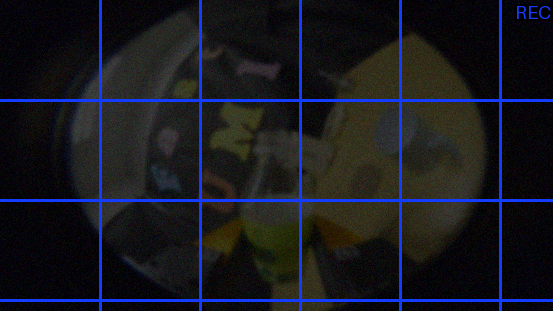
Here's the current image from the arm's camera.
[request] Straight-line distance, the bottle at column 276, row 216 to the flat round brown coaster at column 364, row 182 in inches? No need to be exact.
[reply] 11 inches
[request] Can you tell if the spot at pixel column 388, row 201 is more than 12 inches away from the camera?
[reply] no
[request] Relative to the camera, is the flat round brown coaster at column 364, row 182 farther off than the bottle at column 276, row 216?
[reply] yes
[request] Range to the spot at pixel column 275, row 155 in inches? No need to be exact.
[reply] 4 inches
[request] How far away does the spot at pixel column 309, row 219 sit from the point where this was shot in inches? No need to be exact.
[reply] 4 inches
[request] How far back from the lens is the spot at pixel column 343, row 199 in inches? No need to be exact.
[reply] 13 inches
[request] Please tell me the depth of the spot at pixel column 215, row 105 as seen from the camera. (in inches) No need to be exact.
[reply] 31 inches
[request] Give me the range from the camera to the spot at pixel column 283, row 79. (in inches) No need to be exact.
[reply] 28 inches
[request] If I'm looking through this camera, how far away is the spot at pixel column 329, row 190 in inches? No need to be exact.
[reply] 17 inches
